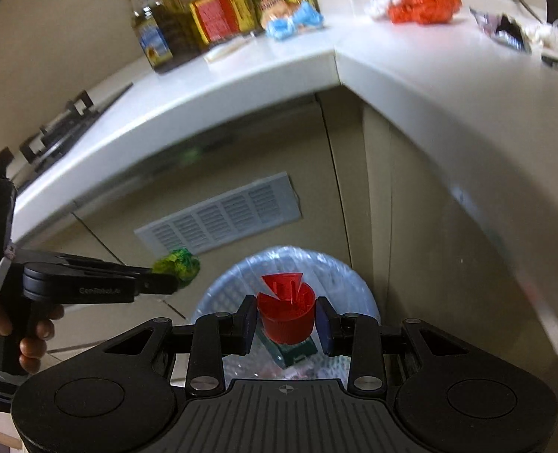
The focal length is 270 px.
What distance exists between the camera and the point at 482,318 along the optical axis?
6.06 inches

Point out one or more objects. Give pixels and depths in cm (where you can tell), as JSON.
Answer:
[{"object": "crumpled blue wrapper", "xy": [294, 21], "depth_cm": 32.5}, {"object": "white L-shaped table", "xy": [248, 75], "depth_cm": 23.2}, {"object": "silver foil packet", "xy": [499, 28]}, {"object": "crumpled orange-red plastic bag", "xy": [422, 4]}, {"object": "black stove", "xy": [59, 123], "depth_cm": 44.7}, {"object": "grey louvred vent", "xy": [219, 216], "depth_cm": 37.2}]

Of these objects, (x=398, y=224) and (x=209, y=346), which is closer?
(x=209, y=346)

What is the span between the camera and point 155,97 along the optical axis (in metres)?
0.312

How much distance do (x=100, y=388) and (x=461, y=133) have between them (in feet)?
0.514

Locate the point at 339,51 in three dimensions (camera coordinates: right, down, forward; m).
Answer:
(0.055, -0.162, 0.217)

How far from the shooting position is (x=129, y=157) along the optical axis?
26.2 centimetres

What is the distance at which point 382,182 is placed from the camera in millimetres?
317

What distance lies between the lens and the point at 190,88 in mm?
264

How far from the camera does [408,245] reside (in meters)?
0.291

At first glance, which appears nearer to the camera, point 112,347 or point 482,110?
point 112,347

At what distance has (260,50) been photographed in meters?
0.311

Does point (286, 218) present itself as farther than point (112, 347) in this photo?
Yes

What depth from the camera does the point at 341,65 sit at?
223mm

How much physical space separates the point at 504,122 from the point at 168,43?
56.6cm

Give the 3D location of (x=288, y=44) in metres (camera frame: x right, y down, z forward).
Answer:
(0.011, -0.231, 0.299)

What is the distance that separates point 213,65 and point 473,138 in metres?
0.354

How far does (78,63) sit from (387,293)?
40.80 inches
